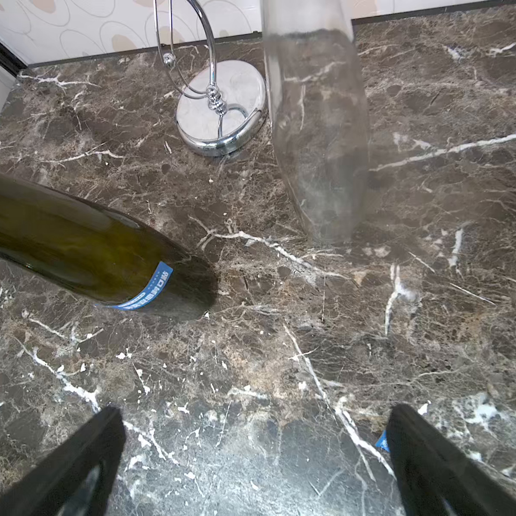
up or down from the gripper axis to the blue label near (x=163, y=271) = down
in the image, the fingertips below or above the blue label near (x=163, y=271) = below
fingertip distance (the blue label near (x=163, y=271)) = 0.190 m
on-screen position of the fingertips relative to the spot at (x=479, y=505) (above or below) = above
